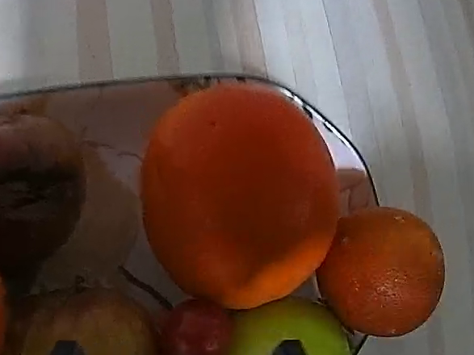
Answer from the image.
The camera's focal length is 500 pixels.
Question: If an object sitting exactly at the photo's centre swapped places with the striped cloth seen at (460,66), which way would the striped cloth seen at (460,66) move, left or right?
Answer: Left.

Question: If the camera had to face away from the fruit plate seen at (111,117), which way would it rotate, left or right?
Answer: Right.

